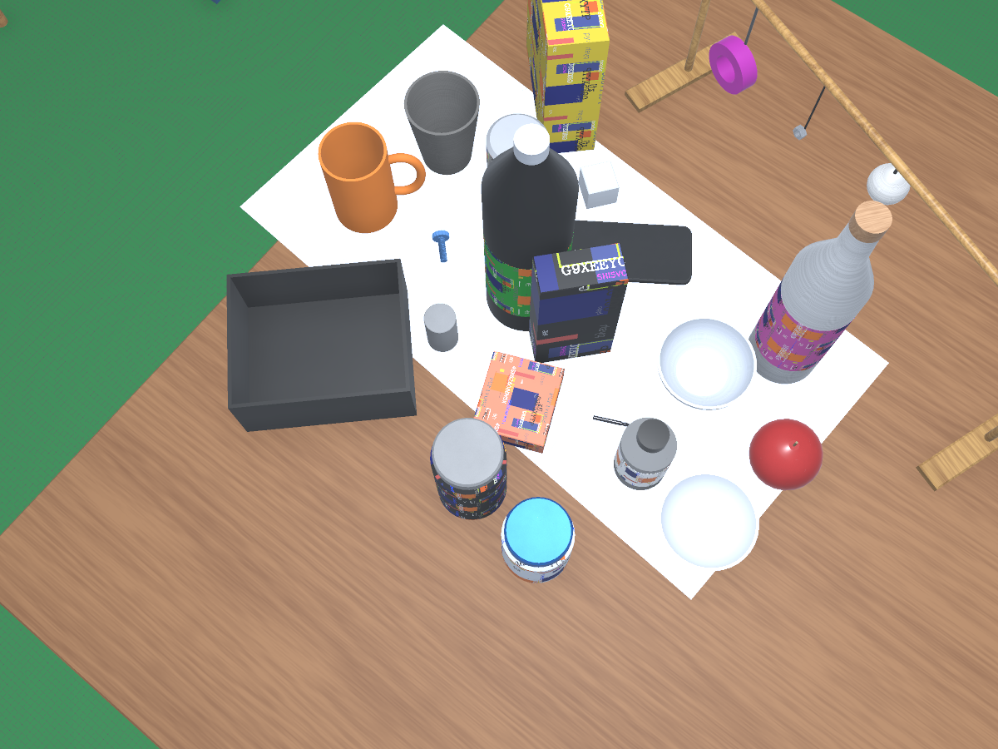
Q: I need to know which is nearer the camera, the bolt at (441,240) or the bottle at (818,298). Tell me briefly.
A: Should be the bottle.
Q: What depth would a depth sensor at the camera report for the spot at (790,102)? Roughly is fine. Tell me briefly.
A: About 123 cm.
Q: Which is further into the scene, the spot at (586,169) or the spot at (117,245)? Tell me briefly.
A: the spot at (117,245)
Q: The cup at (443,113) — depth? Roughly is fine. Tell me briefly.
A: About 119 cm.
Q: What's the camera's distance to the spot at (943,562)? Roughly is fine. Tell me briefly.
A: About 105 cm.
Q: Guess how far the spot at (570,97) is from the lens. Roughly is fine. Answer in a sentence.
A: It's about 111 cm away.
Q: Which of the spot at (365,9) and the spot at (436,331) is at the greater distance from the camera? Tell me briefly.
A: the spot at (365,9)
